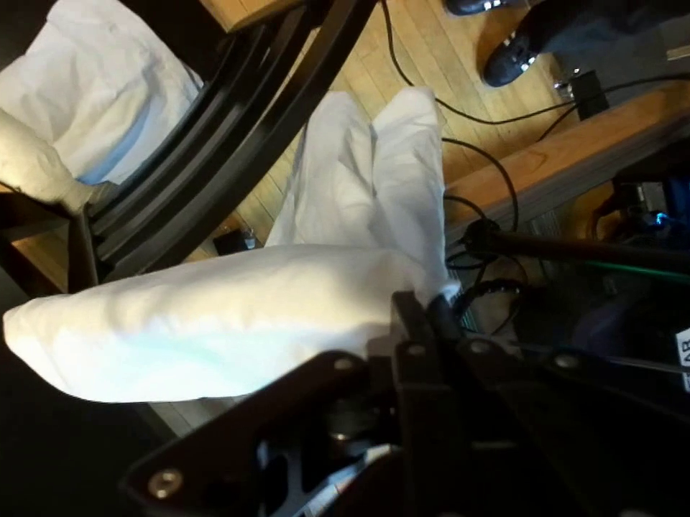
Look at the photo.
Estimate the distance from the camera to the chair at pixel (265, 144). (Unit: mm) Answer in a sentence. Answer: Measured from the camera, the chair at pixel (265, 144) is 422 mm away.
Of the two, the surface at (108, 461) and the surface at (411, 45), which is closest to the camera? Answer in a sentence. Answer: Measured from the camera, the closer of the surface at (108, 461) and the surface at (411, 45) is the surface at (108, 461).
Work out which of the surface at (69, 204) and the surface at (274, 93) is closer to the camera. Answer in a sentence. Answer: Of the surface at (69, 204) and the surface at (274, 93), the lower depth value goes to the surface at (274, 93).
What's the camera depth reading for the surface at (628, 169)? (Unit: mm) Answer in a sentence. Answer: The range from the camera to the surface at (628, 169) is 796 mm.
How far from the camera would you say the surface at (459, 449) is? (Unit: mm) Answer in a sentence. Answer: The range from the camera to the surface at (459, 449) is 87 mm.
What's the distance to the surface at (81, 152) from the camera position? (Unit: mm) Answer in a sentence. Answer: Looking through the camera, the surface at (81, 152) is about 781 mm away.
